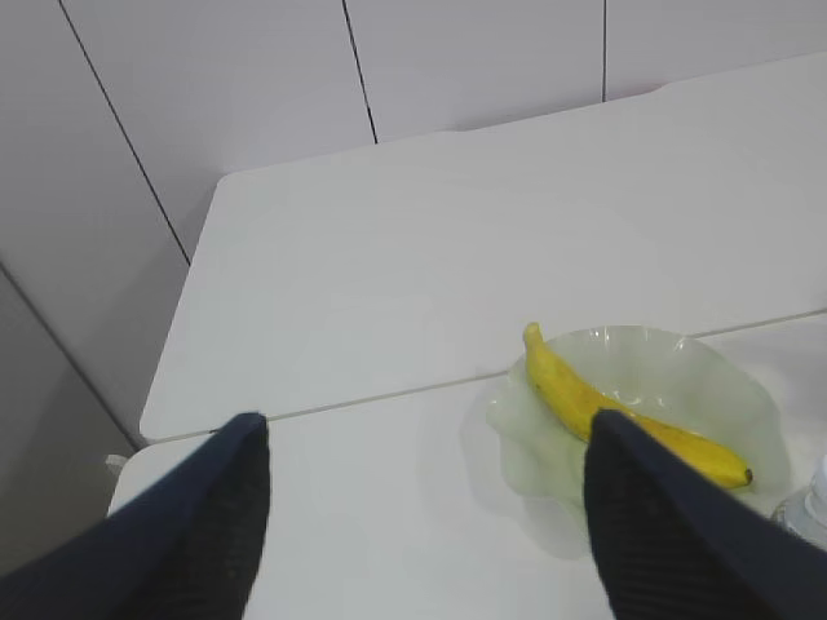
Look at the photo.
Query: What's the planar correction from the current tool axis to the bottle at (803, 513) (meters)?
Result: right 0.195m, down 0.151m
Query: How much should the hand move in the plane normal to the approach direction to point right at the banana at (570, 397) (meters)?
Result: right 0.129m, down 0.209m
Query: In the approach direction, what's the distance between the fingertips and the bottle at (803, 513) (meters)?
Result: 0.164m
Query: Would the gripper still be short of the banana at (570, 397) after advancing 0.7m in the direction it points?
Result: no
